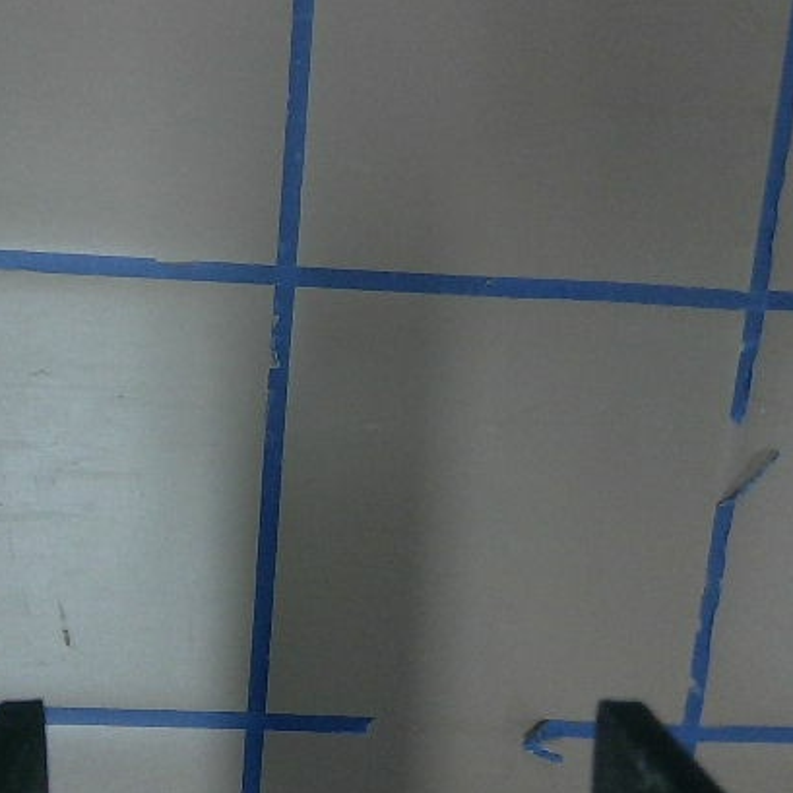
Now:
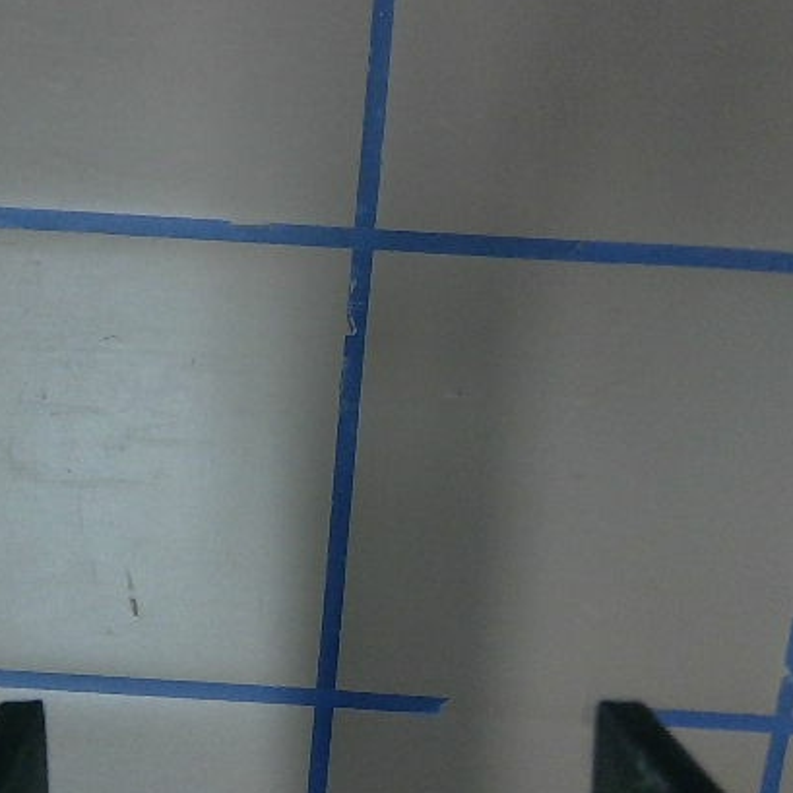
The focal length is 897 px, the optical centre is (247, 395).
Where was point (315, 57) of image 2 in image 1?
[235, 102]
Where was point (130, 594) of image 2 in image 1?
[63, 625]
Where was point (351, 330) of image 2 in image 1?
[275, 363]
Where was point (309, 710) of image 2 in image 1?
[240, 734]
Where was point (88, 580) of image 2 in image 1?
[20, 612]
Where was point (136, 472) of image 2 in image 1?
[67, 504]
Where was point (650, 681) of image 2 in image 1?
[566, 695]
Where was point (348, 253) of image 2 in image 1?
[270, 289]
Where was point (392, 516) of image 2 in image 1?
[318, 543]
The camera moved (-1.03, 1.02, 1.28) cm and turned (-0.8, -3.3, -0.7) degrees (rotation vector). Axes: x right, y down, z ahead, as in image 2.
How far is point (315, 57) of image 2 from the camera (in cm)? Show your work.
Match in image 1: (235, 102)
Lens distortion: small
Without the rotation = (235, 102) rotated by (0.8, 3.3, 0.7) degrees = (290, 88)
Parallax in y = 88 − 57 = 31 px
Pixels from centre = 88 − 395 = -307 px
Depth = (focal length × move down − pixels from centre × move ahead) / parallax = (897 × 1.02 − (-307) × 1.28) / 31 = (914.94 − (-392.96)) / 31 = 1307.9 / 31 = 42.2 cm
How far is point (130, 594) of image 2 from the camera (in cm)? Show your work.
Match in image 1: (63, 625)
Lens distortion: small
Without the rotation = (63, 625) rotated by (0.8, 3.3, 0.7) degrees = (114, 608)
Parallax in x = 114 − 130 = -16 px
Pixels from centre = 114 − 247 = -133 px
Depth = (focal length × move right − pixels from centre × move ahead) / parallax = (897 × (-1.03) − (-133) × 1.28) / (-16) = (-923.91 − (-170.24)) / (-16) = -753.67 / (-16) = 47.1 cm
